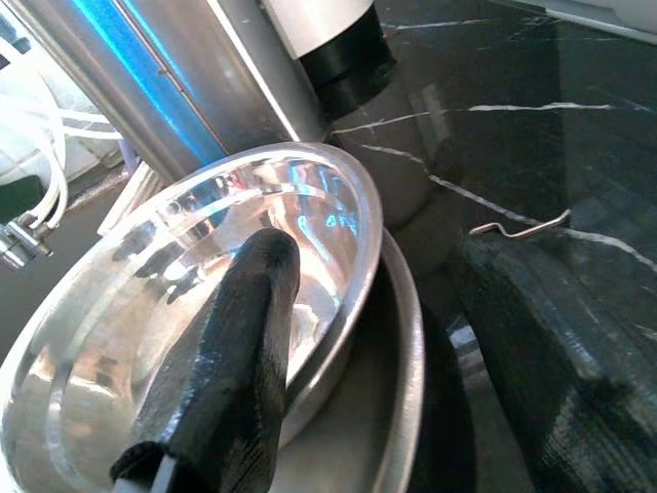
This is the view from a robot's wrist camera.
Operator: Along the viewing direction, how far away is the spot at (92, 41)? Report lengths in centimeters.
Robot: I'd say 20.2 cm.
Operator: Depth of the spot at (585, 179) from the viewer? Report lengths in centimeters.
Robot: About 16.4 cm from the camera.
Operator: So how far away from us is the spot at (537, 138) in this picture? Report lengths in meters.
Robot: Roughly 0.195 m from the viewpoint.
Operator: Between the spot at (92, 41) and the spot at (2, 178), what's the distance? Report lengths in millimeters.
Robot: Just about 391 mm.
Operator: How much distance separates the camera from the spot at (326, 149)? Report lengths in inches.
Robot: The camera is 6.3 in from the spot at (326, 149).
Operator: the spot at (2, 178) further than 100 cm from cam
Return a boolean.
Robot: false
